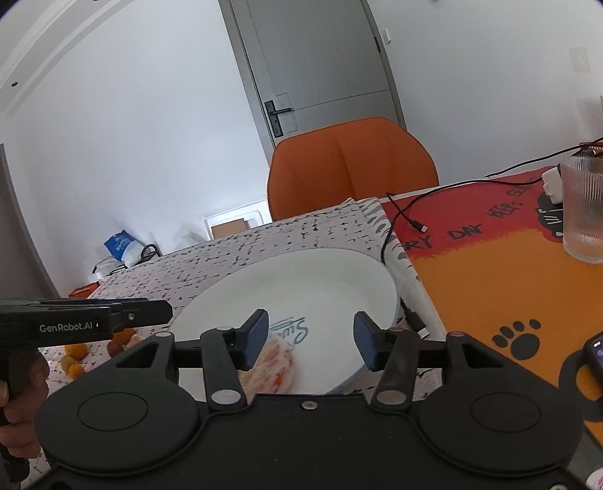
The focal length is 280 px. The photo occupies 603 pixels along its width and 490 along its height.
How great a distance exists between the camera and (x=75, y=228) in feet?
5.950

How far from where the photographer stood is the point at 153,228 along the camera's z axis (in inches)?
72.78

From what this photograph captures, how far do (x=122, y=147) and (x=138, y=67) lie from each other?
1.940ft

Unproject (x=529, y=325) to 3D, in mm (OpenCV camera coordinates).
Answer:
(175, 61, 167)

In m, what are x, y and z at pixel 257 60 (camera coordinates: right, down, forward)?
(-0.315, -1.132, 1.398)

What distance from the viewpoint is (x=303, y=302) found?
0.895 feet

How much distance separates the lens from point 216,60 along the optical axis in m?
1.387

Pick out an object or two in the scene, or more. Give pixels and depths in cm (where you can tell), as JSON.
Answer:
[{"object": "peeled pinkish fruit segment", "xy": [277, 363], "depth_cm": 18.1}, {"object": "phone", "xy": [595, 348]}]

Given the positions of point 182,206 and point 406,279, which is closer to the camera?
point 406,279

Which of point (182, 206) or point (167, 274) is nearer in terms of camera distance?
point (167, 274)

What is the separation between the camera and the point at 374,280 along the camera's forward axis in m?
0.231

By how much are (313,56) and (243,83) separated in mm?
449

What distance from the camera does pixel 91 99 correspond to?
140.2 centimetres

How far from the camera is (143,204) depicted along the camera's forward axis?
69.69 inches

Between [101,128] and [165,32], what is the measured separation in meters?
0.832

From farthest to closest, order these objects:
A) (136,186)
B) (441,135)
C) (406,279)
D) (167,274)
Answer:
(136,186), (441,135), (167,274), (406,279)

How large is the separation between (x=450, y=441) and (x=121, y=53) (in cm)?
233.8

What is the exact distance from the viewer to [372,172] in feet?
2.535
